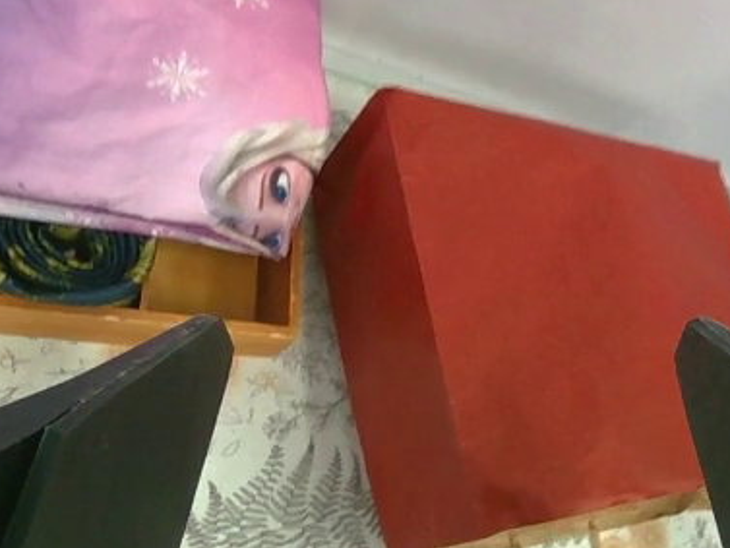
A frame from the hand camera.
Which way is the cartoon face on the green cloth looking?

The cloth with the cartoon face is pink and purple, not green.

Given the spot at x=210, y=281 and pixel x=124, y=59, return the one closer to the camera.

pixel x=124, y=59

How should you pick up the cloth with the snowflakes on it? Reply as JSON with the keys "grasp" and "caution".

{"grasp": "pinch a loose edge or fold of the fabric and lift slowly", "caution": "avoid catching the tray or the things under the cloth"}

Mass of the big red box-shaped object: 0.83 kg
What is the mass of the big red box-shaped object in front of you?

The big red box-shaped object has a mass of 0.83 kg.

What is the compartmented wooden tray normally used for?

It is normally used for keeping small items sorted and stored in separate sections.

